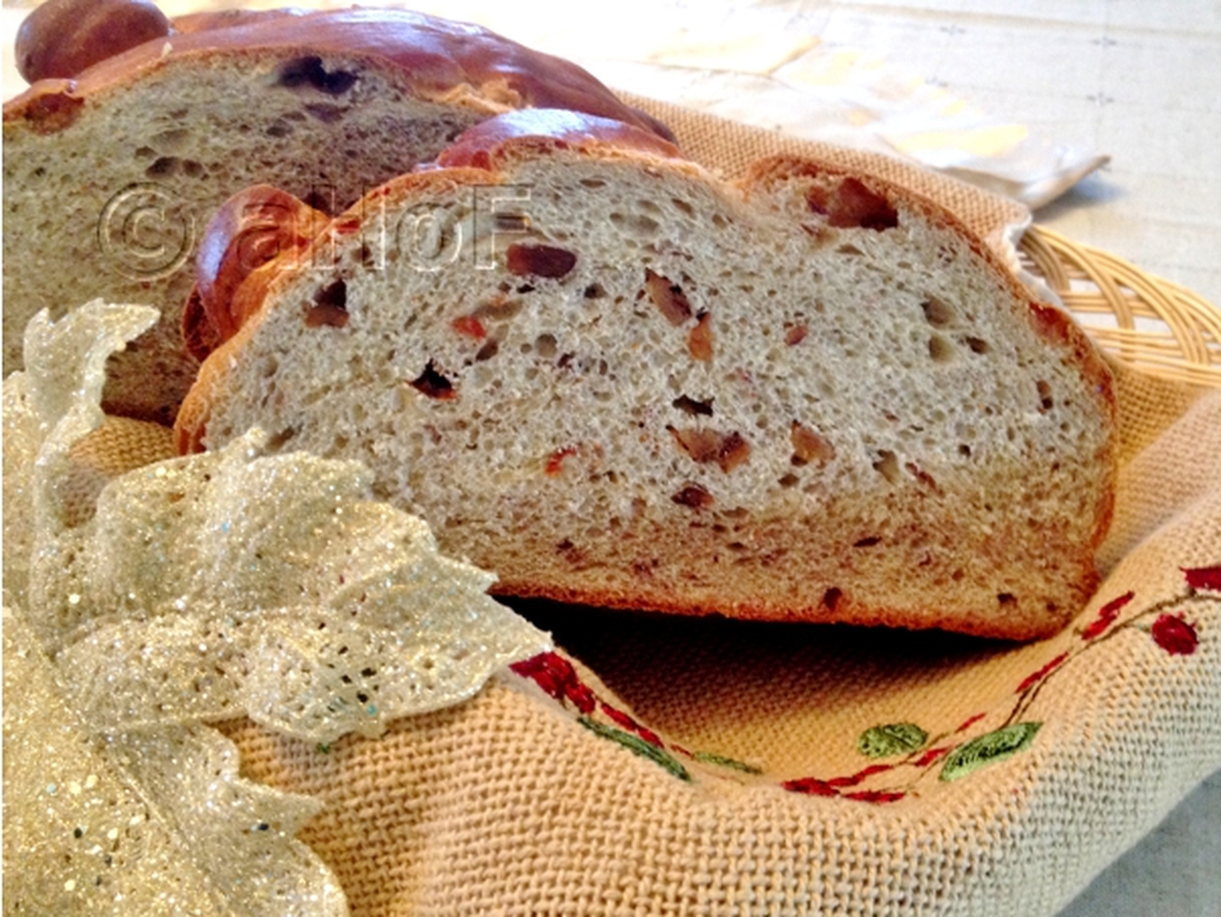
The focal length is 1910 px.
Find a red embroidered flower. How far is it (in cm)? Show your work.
Location: (557, 679)
Opposite edges: (515, 662), (594, 703)
Size in the image = √((594 - 515)² + (703 - 662)²) = 89 px
Real size ≈ 1.3 cm
Distance = focal length · real size / size in the image = 1910 · 1.3 / 89 = 27.9 cm
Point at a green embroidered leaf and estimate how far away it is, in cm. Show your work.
Location: (638, 747)
Opposite edges: (578, 717), (689, 774)
Size in the image = √((689 - 578)² + (774 - 717)²) = 125 px
Real size ≈ 1.9 cm
Distance = focal length · real size / size in the image = 1910 · 1.9 / 125 = 29.0 cm
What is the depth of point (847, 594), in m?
0.34
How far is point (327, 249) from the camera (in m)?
0.31
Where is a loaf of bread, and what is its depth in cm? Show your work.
Location: (687, 387)
Opposite edges: (266, 298), (1108, 468)
Size in the image = √((1108 - 266)² + (468 - 298)²) = 859 px
Real size ≈ 14.5 cm
Distance = focal length · real size / size in the image = 1910 · 14.5 / 859 = 32.2 cm
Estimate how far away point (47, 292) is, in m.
0.37
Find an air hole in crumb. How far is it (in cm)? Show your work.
Location: (314, 75)
Opposite edges: (280, 71), (355, 84)
Size in the image = √((355 - 280)² + (84 - 71)²) = 76 px
Real size ≈ 1.4 cm
Distance = focal length · real size / size in the image = 1910 · 1.4 / 76 = 35.2 cm
